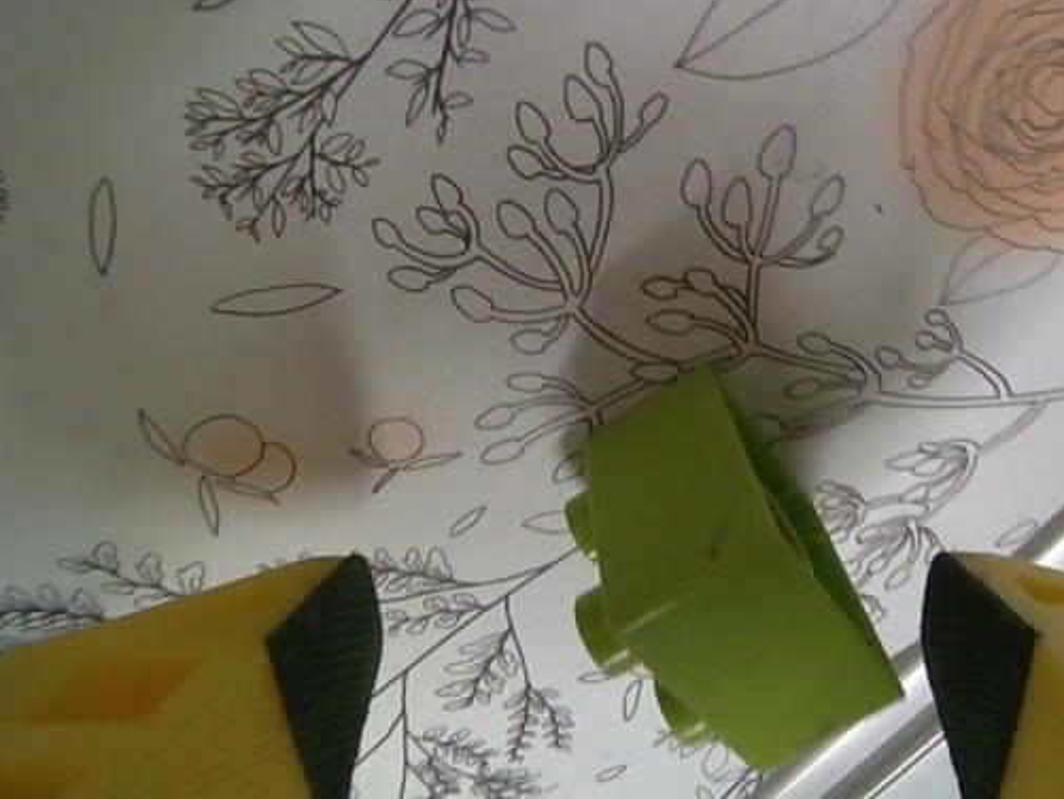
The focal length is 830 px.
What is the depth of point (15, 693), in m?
0.06
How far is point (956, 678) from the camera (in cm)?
8.4
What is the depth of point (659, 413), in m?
0.10
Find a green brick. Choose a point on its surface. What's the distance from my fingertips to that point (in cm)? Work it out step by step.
Where the fingertips would meet: pixel (649, 593), depth ~ 9.4 cm
Green brick: pixel (723, 598), depth ~ 7.9 cm
Ahead = object depth - fingertip depth = 7.9 - 9.4 = -1.5 cm
Right of the fingertips ~ 0.7 cm
Down from the fingertips ~ -0.5 cm
Total distance = sqrt(ahead**2 + right**2 + down**2) = sqrt((-1.5)**2 + 0.7**2 + (-0.5)**2) = 1.7 cm
